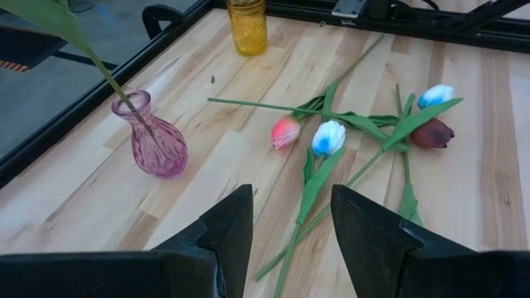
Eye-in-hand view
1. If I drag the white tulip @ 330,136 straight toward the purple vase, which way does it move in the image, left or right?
left
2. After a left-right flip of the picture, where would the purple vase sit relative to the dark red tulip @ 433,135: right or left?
right
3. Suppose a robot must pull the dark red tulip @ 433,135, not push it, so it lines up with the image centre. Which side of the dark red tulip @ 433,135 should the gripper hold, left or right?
left
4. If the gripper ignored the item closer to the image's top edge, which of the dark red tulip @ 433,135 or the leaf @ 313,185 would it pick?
the leaf
